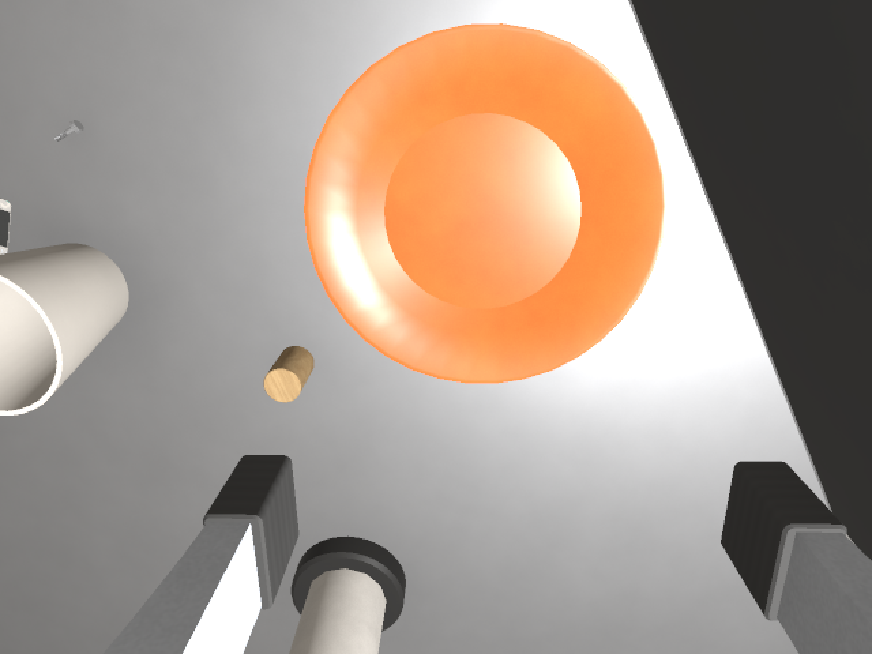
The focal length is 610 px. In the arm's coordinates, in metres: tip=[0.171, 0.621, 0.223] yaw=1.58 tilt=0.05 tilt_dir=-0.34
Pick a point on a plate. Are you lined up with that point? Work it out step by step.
Plate: at (485, 203)
Where the gripper would land: (483, 218)
Offset right in the image ≈ 0.001 m
Offset up in the image ≈ 0.009 m
Image right, in the arm's axes = (cos(yaw), sin(yaw)) = (cos(1.58), sin(1.58)) = (-0.009, 1.000)
Image up, in the arm's axes = (-sin(yaw), cos(yaw)) = (-1.000, -0.009)
Move = offset right · image right + offset up · image up = 0.001 · (-0.009, 1.000) + 0.009 · (-1.000, -0.009) = (-0.009, 0.001) m
New position = tip + move = (0.171, 0.621) + (-0.009, 0.001) = (0.162, 0.622) m
Length of the move = √((-0.009)² + 0.001²) = 0.009 m
Lined up (within 0.02 m)? 0.009 < 0.02, so yes
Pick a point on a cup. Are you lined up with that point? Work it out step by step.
Cup: at (70, 309)
Where the gripper would land: (483, 218)
Offset right in the image ≈ -0.229 m
Offset up in the image ≈ -0.037 m
Image right, in the arm's axes = (cos(yaw), sin(yaw)) = (cos(1.58), sin(1.58)) = (-0.009, 1.000)
Image up, in the arm's axes = (-sin(yaw), cos(yaw)) = (-1.000, -0.009)
Move = offset right · image right + offset up · image up = -0.229 · (-0.009, 1.000) + (-0.037) · (-1.000, -0.009) = (0.039, -0.229) m
New position = tip + move = (0.171, 0.621) + (0.039, -0.229) = (0.210, 0.392) m
Length of the move = √(0.039² + (-0.229)²) = 0.232 m
Lined up (within 0.02 m)? 0.232 ≥ 0.02, so no
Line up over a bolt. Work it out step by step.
Bolt: at (74, 127)
Where the gripper would land: (483, 218)
Offset right in the image ≈ -0.247 m
Offset up in the image ≈ 0.055 m
Image right, in the arm's axes = (cos(yaw), sin(yaw)) = (cos(1.58), sin(1.58)) = (-0.009, 1.000)
Image up, in the arm's axes = (-sin(yaw), cos(yaw)) = (-1.000, -0.009)
Move = offset right · image right + offset up · image up = -0.247 · (-0.009, 1.000) + 0.055 · (-1.000, -0.009) = (-0.053, -0.247) m
New position = tip + move = (0.171, 0.621) + (-0.053, -0.247) = (0.118, 0.374) m
Length of the move = √((-0.053)² + (-0.247)²) = 0.253 m
Already lined up (within 0.02 m)? 0.253 ≥ 0.02, so no
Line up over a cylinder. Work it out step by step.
Cylinder: at (289, 374)
Where the gripper would land: (483, 218)
Offset right in the image ≈ -0.122 m
Offset up in the image ≈ -0.093 m
Image right, in the arm's axes = (cos(yaw), sin(yaw)) = (cos(1.58), sin(1.58)) = (-0.009, 1.000)
Image up, in the arm's axes = (-sin(yaw), cos(yaw)) = (-1.000, -0.009)
Move = offset right · image right + offset up · image up = -0.122 · (-0.009, 1.000) + (-0.093) · (-1.000, -0.009) = (0.094, -0.121) m
New position = tip + move = (0.171, 0.621) + (0.094, -0.121) = (0.265, 0.500) m
Length of the move = √(0.094² + (-0.121)²) = 0.153 m
Already lined up (within 0.02 m)? 0.153 ≥ 0.02, so no
